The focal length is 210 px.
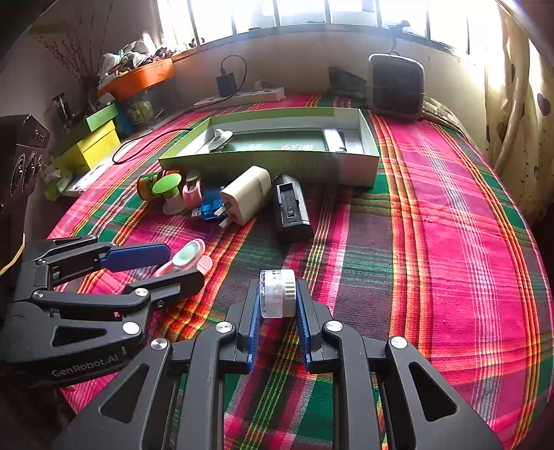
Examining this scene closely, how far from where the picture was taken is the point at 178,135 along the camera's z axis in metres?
0.38

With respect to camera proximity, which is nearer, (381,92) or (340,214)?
(340,214)

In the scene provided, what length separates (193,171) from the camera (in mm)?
210

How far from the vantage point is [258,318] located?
0.309ft

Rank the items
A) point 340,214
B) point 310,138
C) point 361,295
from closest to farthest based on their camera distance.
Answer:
point 361,295, point 340,214, point 310,138

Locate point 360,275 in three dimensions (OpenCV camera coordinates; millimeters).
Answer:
(56, 28, 130)

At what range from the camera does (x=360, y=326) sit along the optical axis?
10.8 cm

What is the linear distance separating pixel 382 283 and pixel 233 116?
0.31m

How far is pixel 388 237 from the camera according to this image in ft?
0.48

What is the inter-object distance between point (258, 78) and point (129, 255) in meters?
0.61

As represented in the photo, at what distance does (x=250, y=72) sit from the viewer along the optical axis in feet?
1.64

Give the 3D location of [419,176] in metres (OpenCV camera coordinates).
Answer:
(0.162, -0.063, 0.193)

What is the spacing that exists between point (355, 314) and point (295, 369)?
4.8 centimetres

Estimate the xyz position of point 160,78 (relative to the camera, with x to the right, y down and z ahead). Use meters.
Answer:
(-0.366, -0.492, 0.473)

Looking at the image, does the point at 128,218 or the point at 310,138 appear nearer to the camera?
the point at 128,218

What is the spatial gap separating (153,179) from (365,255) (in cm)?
21.8

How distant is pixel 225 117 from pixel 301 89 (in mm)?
339

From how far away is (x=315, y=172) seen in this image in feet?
0.62

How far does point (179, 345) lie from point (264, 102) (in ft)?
1.78

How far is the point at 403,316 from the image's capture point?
0.346 ft

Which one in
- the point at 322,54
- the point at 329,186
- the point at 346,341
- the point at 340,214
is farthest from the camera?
the point at 322,54

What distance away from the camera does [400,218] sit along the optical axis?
15.7cm

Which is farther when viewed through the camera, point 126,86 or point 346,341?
point 126,86
